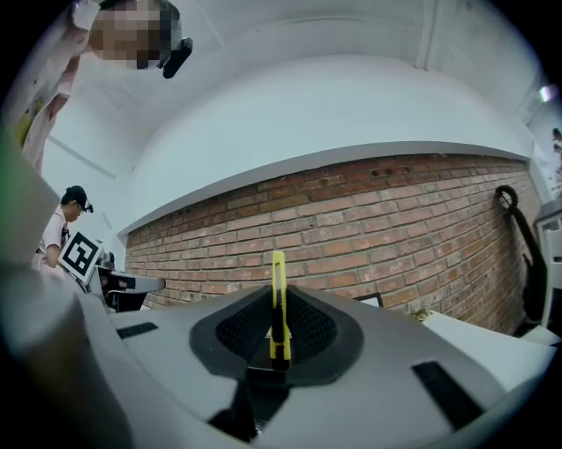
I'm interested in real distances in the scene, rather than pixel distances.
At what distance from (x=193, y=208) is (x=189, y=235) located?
171 millimetres

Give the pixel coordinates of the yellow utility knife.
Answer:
(279, 304)

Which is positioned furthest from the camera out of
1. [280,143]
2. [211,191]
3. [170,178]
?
[170,178]

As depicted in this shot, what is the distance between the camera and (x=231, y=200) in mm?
678

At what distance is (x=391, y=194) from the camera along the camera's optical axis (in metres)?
0.465

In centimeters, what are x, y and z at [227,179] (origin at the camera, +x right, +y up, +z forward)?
(-23.9, 20.0, 55.1)

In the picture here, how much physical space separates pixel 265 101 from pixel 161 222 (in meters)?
1.159

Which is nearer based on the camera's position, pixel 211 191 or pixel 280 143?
pixel 280 143

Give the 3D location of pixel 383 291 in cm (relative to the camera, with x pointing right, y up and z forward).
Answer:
(36.9, -24.4, 38.1)

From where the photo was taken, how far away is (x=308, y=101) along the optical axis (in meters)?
0.567

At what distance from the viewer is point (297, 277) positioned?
0.486 m

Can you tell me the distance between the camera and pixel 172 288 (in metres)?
0.634

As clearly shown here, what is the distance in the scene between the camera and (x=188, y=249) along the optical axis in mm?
675

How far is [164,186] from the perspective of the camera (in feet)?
2.316

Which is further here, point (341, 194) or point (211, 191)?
point (211, 191)

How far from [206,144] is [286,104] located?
0.530 metres

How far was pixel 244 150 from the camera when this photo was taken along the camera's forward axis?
22.06 inches

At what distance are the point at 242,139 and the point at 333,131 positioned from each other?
0.439 metres
